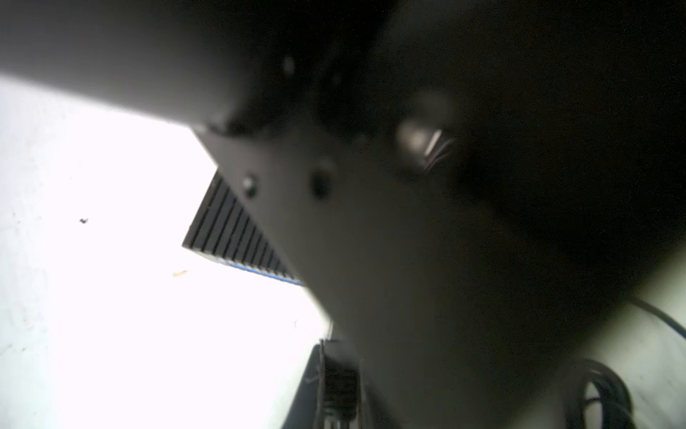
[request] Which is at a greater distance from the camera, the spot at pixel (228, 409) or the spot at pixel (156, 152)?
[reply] spot at pixel (156, 152)
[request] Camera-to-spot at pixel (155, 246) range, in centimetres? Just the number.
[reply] 10.7
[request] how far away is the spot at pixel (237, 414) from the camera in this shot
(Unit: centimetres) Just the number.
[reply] 9.0
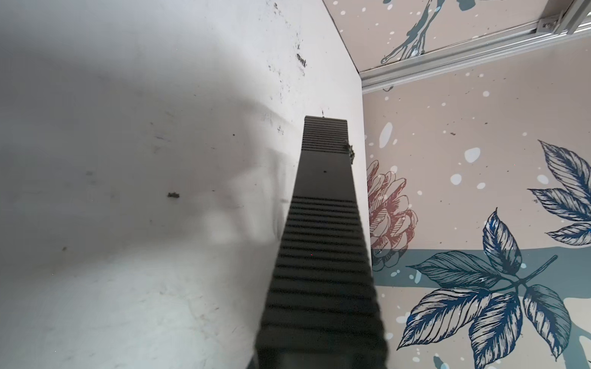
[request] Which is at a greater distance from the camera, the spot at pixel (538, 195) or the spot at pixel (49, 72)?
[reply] spot at pixel (538, 195)
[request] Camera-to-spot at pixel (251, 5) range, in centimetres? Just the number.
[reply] 23.8
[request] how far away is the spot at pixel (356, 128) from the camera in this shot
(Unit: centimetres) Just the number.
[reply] 55.2
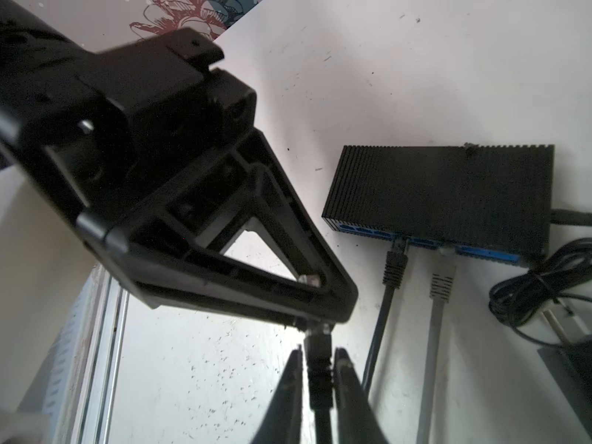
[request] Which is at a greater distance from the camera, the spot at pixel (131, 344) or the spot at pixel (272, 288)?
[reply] spot at pixel (131, 344)
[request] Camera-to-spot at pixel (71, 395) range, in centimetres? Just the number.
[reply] 32.0
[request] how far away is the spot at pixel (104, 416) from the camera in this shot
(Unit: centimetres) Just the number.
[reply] 28.1
